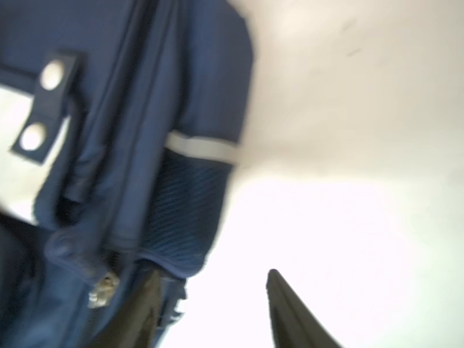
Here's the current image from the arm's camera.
With respect to the fingers, the student bag at x=124, y=120 is located on the left.
The up/down move of the end effector in its own frame that lines it up with the student bag at x=124, y=120 is 0.060 meters up.
In this image, the depth of the student bag at x=124, y=120 is roughly 0.113 meters.
